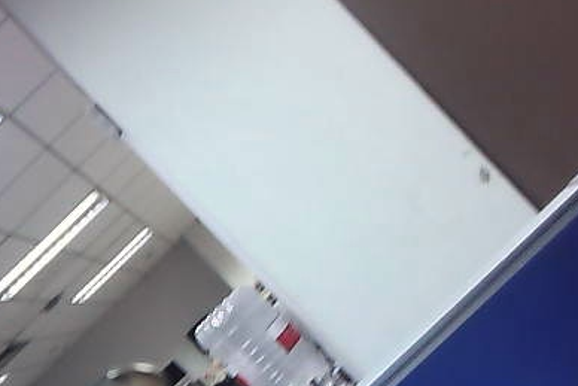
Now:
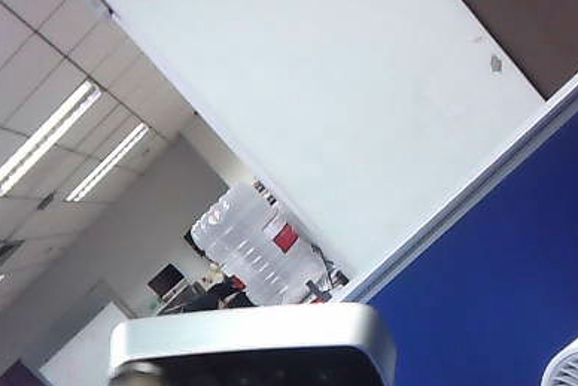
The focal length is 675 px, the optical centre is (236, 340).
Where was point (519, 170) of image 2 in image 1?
[513, 282]
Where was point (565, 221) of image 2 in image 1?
[561, 329]
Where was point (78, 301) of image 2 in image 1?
out of view
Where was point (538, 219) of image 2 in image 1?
[535, 328]
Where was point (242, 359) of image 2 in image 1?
out of view
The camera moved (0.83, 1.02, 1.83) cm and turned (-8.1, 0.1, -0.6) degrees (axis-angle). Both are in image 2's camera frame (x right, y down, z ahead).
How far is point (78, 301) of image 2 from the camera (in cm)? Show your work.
In image 1: out of view, so can't triangulate
Depth ≈ 590.5 cm
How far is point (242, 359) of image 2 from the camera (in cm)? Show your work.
In image 1: out of view, so can't triangulate
Depth ≈ 17.5 cm
